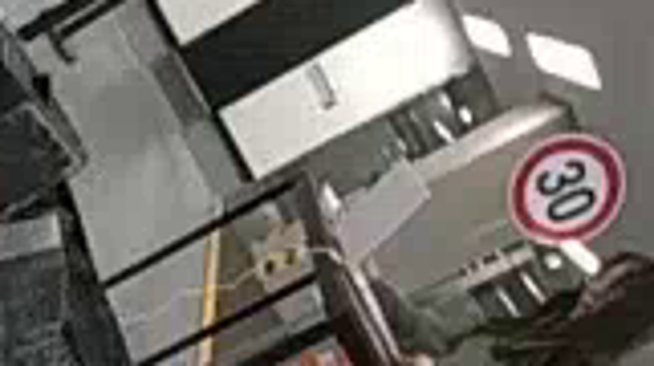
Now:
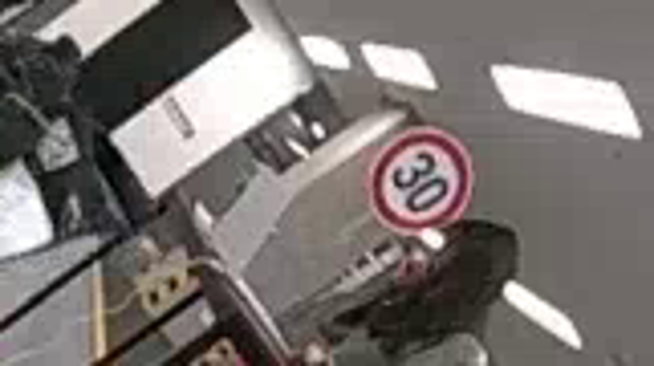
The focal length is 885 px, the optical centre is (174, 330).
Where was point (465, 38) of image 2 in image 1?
[638, 42]
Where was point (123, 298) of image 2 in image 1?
[237, 272]
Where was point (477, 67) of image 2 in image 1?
[651, 73]
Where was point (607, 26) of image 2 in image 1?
out of view
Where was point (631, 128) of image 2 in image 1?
out of view
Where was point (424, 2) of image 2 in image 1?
out of view
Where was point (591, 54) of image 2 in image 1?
out of view
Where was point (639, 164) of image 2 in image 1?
out of view
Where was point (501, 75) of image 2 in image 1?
out of view
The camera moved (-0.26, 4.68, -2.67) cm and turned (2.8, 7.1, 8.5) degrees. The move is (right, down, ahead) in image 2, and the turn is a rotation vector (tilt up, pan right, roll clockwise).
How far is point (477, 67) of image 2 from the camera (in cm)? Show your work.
Same point in image 1: (651, 73)
Lens distortion: small
Without the rotation = (651, 73) rotated by (-2.8, -7.1, -8.5) degrees = (476, 76)
Parallax in y = 76 - 67 = 9 px, too small to triangulate
Depth by eye ~ 451.7 cm
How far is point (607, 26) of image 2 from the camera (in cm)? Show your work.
Same point in image 1: out of view, so can't triangulate
Depth by eye ~ 335.9 cm
